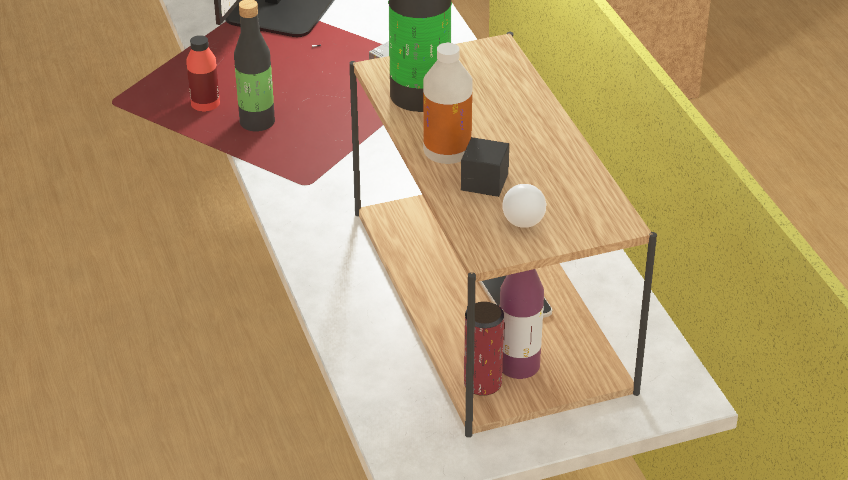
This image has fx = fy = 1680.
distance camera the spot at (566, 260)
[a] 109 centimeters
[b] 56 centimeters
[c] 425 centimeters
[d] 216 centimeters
d
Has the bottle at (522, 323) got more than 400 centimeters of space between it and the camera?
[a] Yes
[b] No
b
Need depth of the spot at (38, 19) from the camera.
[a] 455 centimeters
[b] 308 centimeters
a
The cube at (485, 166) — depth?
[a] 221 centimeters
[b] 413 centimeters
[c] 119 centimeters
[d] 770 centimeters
a
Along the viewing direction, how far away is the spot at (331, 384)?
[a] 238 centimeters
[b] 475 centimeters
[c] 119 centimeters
a
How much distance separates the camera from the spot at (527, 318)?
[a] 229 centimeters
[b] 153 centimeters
a
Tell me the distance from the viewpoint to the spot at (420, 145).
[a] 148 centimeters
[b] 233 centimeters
b
